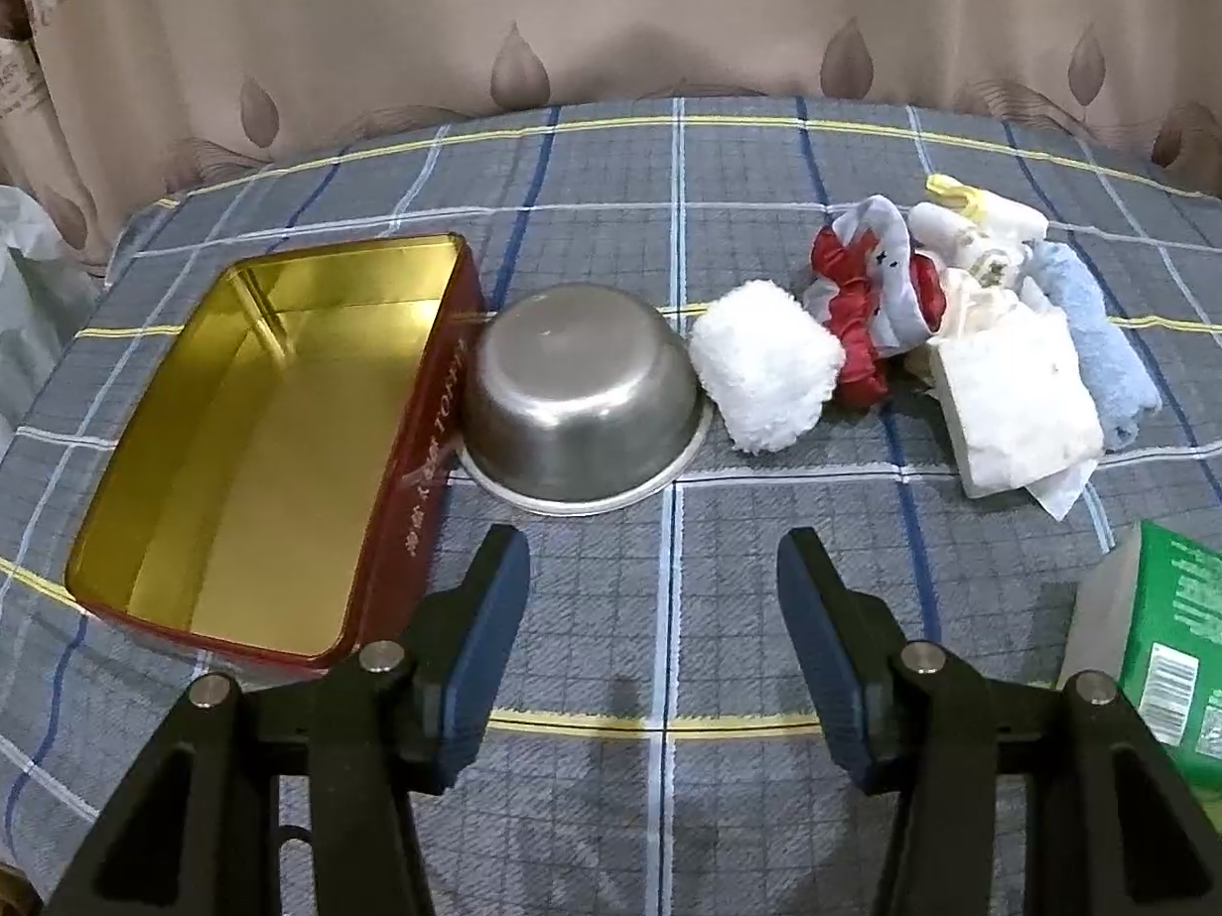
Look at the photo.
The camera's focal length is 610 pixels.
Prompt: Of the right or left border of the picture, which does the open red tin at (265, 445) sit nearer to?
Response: Left

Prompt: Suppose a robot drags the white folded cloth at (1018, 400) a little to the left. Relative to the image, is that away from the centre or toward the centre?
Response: Toward the centre

